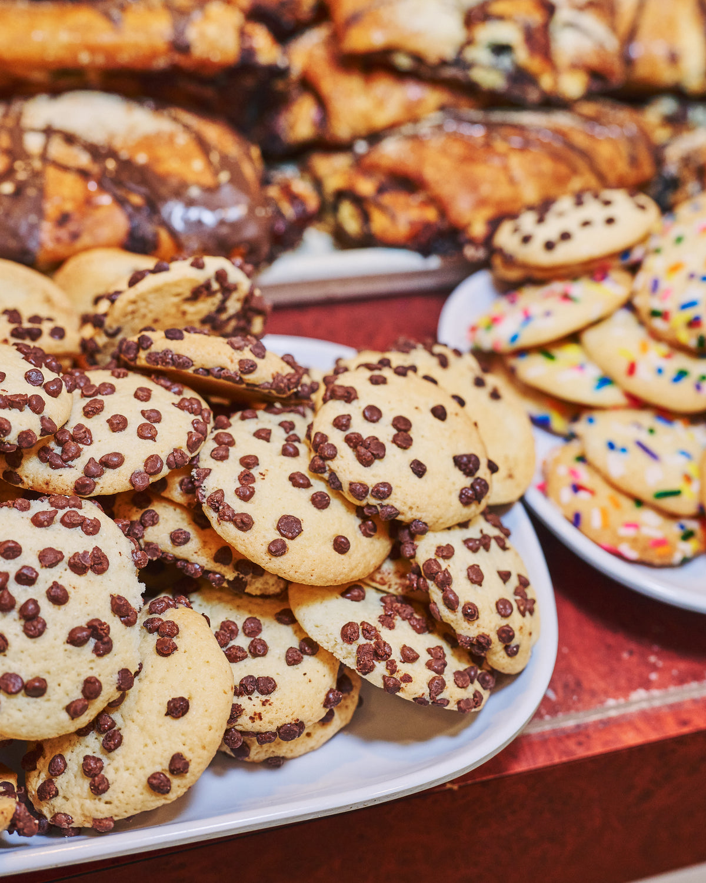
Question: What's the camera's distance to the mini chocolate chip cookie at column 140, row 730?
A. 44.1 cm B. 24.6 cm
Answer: B

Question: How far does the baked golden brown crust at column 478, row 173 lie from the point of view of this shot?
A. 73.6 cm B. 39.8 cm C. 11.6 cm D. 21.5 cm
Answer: B

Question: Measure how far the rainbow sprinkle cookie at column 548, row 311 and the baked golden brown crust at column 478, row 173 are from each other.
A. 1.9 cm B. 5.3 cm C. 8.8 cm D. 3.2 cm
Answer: C

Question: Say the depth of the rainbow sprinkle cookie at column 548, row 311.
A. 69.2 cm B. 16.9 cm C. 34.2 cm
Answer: C

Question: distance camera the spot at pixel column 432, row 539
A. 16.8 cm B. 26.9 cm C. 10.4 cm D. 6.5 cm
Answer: B

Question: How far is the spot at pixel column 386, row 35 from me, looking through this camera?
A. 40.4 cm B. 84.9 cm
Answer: A

